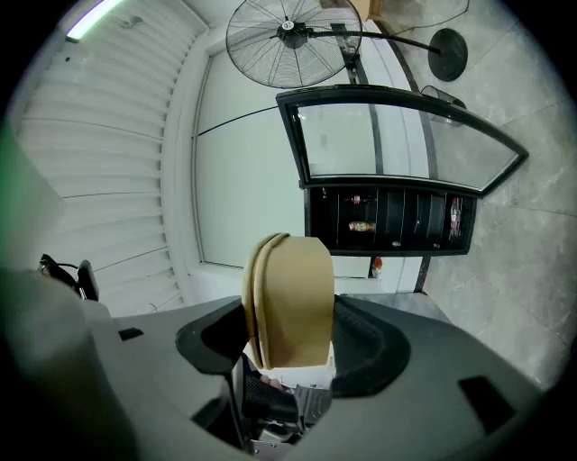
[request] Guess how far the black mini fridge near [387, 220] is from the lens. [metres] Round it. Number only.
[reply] 0.9
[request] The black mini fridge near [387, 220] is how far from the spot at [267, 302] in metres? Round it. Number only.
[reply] 1.1
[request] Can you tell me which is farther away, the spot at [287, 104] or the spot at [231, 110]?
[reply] spot at [231, 110]
